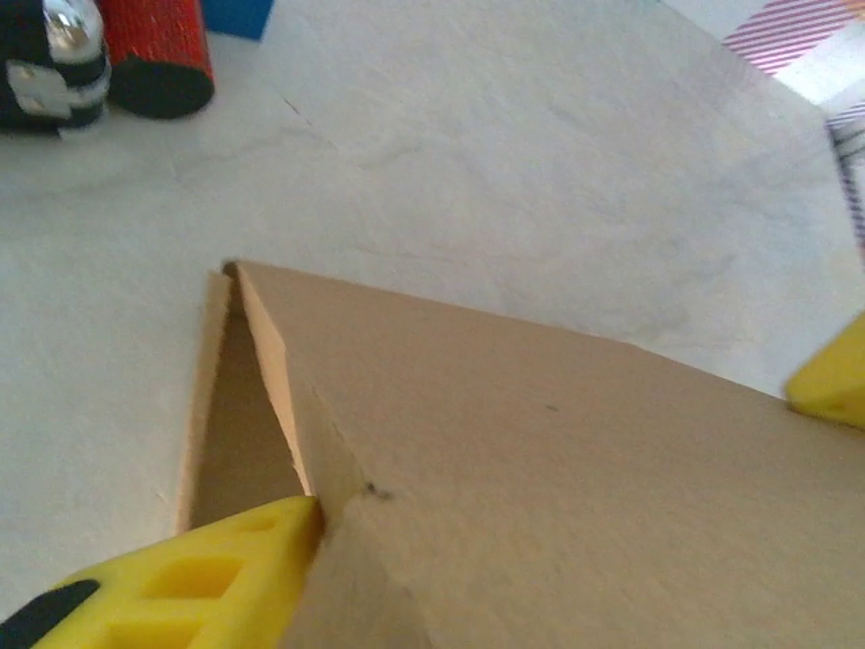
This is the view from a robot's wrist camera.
**Question:** Suppose the arm on whichever side of the frame is closer handles the red glittery cylinder at pixel (154, 37). Is that the right-side arm?
**Answer:** no

**Question:** If you ran np.flipud on the photo, which side would the black case at pixel (49, 95) appear on, left or right?
**Answer:** left

